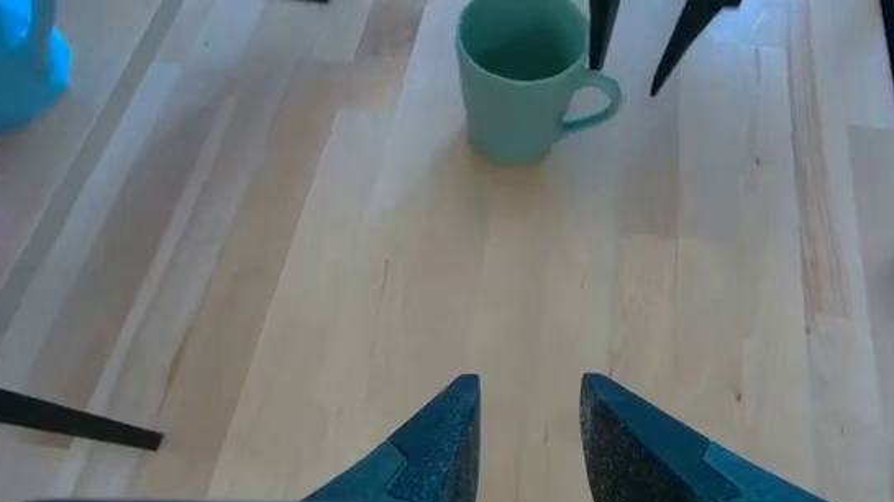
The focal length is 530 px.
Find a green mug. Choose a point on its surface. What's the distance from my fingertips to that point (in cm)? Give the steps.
Where the fingertips would meet: at (528, 394), depth ≈ 11.0 cm
Green mug: at (524, 41), depth ≈ 38.6 cm
Ahead = object depth - fingertip depth = 38.6 - 11.0 = 27.6 cm
Right of the fingertips ≈ 2.3 cm
Down from the fingertips ≈ -20.9 cm
Straight-line distance = sqrt(ahead^2 + right^2 + down^2) = sqrt(27.6^2 + 2.3^2 + (-20.9)^2) = 34.7 cm
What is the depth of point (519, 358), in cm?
36.3
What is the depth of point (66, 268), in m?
0.376
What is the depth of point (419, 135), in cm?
43.0
